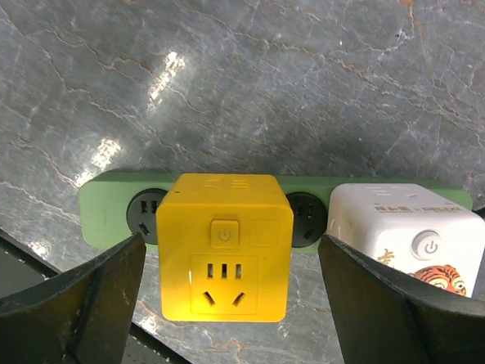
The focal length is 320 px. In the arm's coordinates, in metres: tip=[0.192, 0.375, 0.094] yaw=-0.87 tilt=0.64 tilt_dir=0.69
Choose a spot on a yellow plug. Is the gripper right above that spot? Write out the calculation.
Yellow plug: at (225, 225)
Going straight down, the gripper lands at: (231, 241)
Offset right in the picture ≈ -0.002 m
Offset up in the picture ≈ 0.011 m
Picture right, in the arm's axes = (cos(yaw), sin(yaw)) = (cos(-0.87), sin(-0.87)) = (0.645, -0.764)
Picture up, in the arm's axes = (-sin(yaw), cos(yaw)) = (0.764, 0.645)
Move = offset right * picture right + offset up * picture up = -0.002 * (0.645, -0.764) + 0.011 * (0.764, 0.645) = (0.007, 0.009) m
New position = tip + move = (0.192, 0.375) + (0.007, 0.009) = (0.199, 0.384) m
Length of the move = sqrt(0.007^2 + 0.009^2) = 0.011 m
Lined up (within 0.02 m)? 0.011 < 0.02, so yes
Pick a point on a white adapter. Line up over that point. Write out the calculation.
White adapter: at (403, 225)
Going straight down, the gripper lands at: (231, 241)
Offset right in the picture ≈ 0.075 m
Offset up in the picture ≈ 0.010 m
Picture right, in the arm's axes = (cos(yaw), sin(yaw)) = (cos(-0.87), sin(-0.87)) = (0.645, -0.764)
Picture up, in the arm's axes = (-sin(yaw), cos(yaw)) = (0.764, 0.645)
Move = offset right * picture right + offset up * picture up = 0.075 * (0.645, -0.764) + 0.010 * (0.764, 0.645) = (0.056, -0.051) m
New position = tip + move = (0.192, 0.375) + (0.056, -0.051) = (0.248, 0.324) m
Length of the move = sqrt(0.056^2 + (-0.051)^2) = 0.076 m
Lined up before the move (within 0.02 m)? 0.076 >= 0.02, so no
